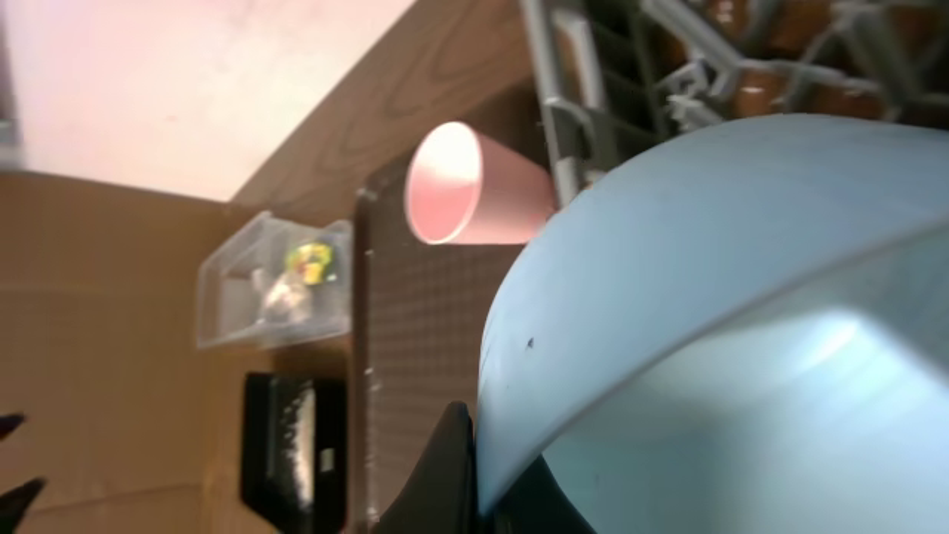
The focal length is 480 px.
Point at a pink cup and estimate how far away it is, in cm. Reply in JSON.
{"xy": [479, 192], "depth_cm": 27.8}
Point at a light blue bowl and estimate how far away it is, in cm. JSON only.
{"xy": [808, 445], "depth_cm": 13.2}
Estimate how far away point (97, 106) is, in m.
0.712
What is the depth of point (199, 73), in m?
0.643
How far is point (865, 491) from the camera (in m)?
0.122
